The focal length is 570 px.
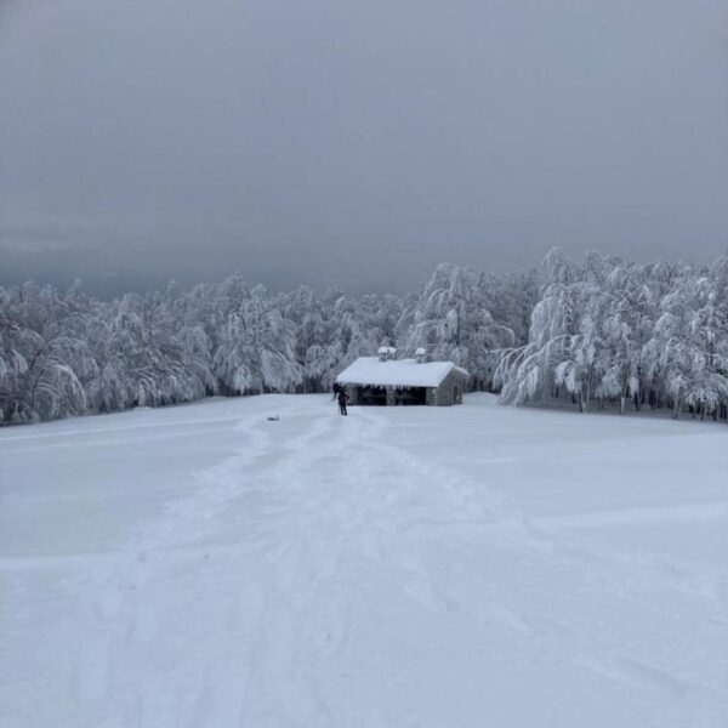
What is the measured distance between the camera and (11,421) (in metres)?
33.8

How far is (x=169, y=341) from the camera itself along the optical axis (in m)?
46.1

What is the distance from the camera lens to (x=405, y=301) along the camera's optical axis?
62.2 m

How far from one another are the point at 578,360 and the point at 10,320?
109 ft

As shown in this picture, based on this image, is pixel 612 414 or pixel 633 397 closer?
pixel 612 414

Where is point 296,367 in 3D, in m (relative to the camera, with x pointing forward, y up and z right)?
(52.38, -0.28, -6.21)

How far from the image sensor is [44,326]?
38.5 metres

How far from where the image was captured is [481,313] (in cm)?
4650

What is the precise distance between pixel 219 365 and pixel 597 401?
3210 centimetres

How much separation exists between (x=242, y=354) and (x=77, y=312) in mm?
13459

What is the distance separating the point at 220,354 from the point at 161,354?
6638mm

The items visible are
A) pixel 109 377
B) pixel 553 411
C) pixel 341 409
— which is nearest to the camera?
pixel 341 409

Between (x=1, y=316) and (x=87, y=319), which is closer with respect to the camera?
(x=1, y=316)

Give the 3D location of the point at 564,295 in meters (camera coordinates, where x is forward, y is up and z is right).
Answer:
(37.25, 4.49, 13.17)

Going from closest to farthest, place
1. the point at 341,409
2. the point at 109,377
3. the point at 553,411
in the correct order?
the point at 341,409
the point at 553,411
the point at 109,377

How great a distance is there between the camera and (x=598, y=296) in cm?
3628

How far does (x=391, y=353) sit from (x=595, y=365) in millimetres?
14465

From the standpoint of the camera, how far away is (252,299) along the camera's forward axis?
172ft

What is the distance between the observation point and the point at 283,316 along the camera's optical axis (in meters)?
60.1

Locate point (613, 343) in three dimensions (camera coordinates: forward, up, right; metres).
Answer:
(36.34, 1.28, 15.95)

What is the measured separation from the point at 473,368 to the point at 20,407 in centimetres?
3201

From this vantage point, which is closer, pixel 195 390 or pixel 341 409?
pixel 341 409

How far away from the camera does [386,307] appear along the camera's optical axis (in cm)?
6419
